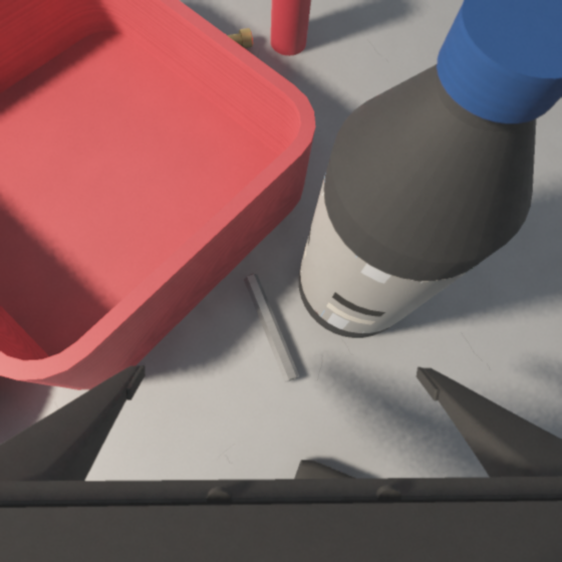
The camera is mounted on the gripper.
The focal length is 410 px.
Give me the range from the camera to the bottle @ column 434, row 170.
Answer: About 10.8 centimeters
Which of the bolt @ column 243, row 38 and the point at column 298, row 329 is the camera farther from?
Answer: The bolt @ column 243, row 38
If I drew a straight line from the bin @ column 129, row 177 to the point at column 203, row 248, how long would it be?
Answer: About 10.7 centimeters
